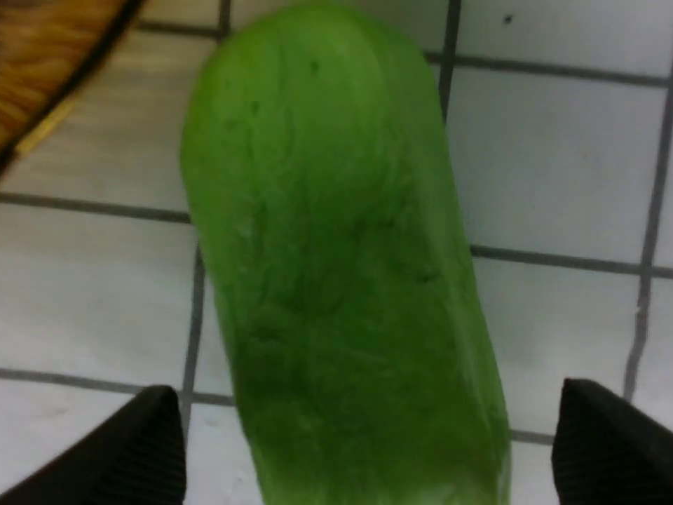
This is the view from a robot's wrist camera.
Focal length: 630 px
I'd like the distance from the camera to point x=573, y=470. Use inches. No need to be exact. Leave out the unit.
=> 4
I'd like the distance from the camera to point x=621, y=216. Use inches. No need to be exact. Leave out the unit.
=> 5
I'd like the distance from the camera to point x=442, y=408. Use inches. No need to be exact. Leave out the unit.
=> 4
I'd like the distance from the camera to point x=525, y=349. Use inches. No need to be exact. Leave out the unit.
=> 6
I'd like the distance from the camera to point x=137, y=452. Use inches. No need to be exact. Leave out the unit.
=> 4
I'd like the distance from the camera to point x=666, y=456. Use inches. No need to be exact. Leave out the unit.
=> 3
